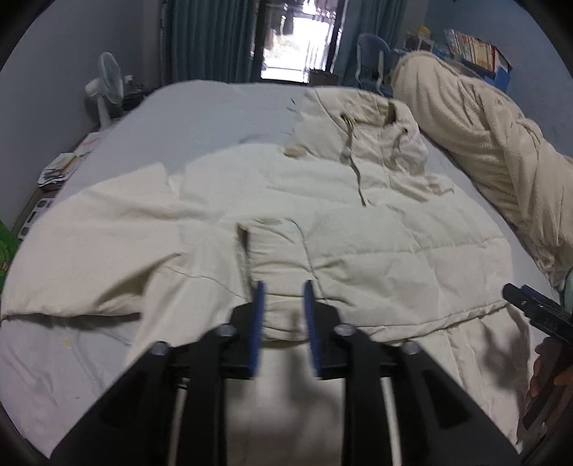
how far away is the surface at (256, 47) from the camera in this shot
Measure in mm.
1570 mm

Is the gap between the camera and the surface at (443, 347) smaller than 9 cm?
No

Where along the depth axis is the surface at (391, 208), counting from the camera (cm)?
25.2 cm

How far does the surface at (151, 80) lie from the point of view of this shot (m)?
1.448 m

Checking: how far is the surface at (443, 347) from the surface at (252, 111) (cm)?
58.4 cm

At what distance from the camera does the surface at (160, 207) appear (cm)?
20.7 cm

